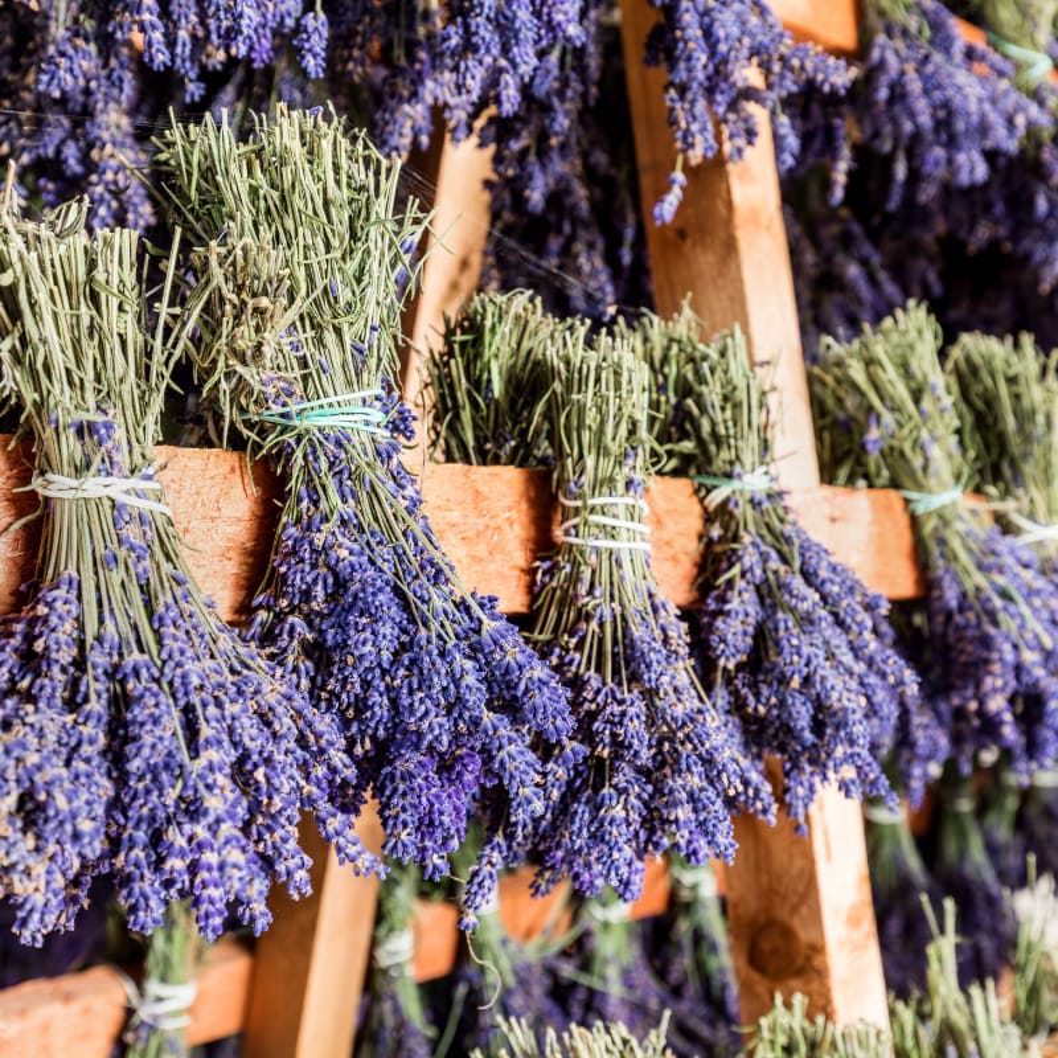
For this image, determine the depth of the dried lavender bunch at (x=357, y=492).
A: 130 cm
B: 67 cm
B: 67 cm
what is distance of the string tie at (x=102, y=488) to the camera
A: 32 cm
B: 62 cm
B: 62 cm
Tell me how far into the scene the spot at pixel (x=154, y=848) sits, measured from the camera.
A: 59 cm
B: 32 cm
A: 59 cm
Determine whether the spot at pixel (x=99, y=111) is positioned at a distance of less than 90 cm from the camera.
A: Yes
B: No
A: Yes
Compared with the purple blossom cluster at (x=404, y=657), is the spot at pixel (x=1026, y=623) closer to the camera?
A: Yes
B: No
B: No
Tell me the distance between the camera and the spot at pixel (x=263, y=222).
A: 7 cm
B: 31 cm
C: 67 cm
D: 14 cm
C: 67 cm
